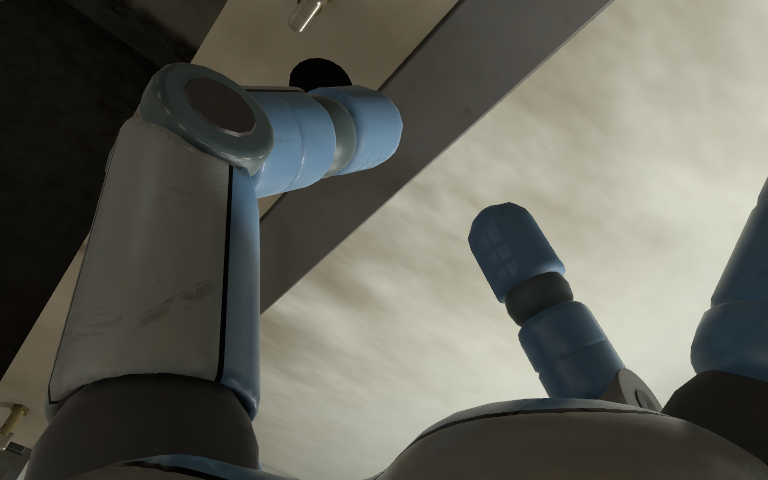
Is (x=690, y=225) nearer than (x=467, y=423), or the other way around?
(x=467, y=423)

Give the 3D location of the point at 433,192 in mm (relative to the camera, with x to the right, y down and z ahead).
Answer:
(100, -96, 1074)

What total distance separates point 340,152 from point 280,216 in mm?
150

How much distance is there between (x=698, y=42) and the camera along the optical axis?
0.83 meters

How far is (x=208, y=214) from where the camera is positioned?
0.07 m

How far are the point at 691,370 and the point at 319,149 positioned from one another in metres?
1.55

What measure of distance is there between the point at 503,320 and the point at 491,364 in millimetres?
188

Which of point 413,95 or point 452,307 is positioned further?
point 452,307

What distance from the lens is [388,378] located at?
1.54 m

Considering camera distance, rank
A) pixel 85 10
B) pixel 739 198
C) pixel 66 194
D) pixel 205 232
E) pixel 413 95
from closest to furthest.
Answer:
pixel 205 232 < pixel 413 95 < pixel 66 194 < pixel 85 10 < pixel 739 198

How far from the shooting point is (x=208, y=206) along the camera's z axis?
0.231 ft

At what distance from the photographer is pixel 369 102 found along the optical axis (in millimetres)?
128

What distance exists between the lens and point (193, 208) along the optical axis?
69mm

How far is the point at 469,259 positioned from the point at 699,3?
0.63 m

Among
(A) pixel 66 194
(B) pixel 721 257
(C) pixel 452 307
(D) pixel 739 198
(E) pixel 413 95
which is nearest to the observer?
(E) pixel 413 95

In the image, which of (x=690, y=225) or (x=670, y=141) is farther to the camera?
(x=690, y=225)

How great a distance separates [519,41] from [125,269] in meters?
0.17

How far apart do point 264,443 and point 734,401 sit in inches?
79.82

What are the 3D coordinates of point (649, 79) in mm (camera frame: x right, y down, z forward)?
(439, -266, 875)

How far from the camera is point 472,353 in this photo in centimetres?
141.8

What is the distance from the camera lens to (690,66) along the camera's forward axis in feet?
2.80

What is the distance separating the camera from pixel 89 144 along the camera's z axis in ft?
2.40

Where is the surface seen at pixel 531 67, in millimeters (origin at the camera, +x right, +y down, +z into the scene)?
(55, -65, 199)
